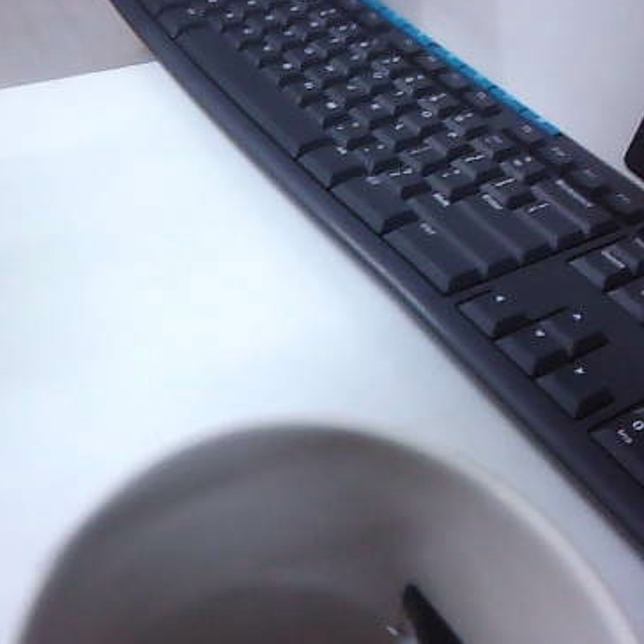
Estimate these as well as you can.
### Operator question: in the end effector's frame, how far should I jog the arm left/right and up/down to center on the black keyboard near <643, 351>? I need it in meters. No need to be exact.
Go 0.14 m to the right and 0.08 m down.

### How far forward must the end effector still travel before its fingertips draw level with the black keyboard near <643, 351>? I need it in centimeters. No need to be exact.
Something like 17 cm.

